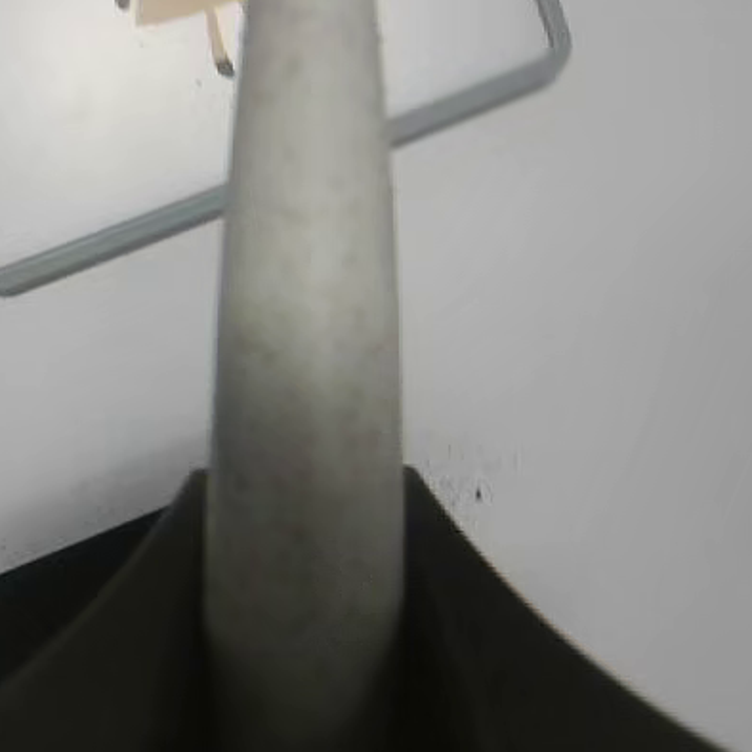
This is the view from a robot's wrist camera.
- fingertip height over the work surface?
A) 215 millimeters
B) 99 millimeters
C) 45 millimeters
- A) 215 millimeters
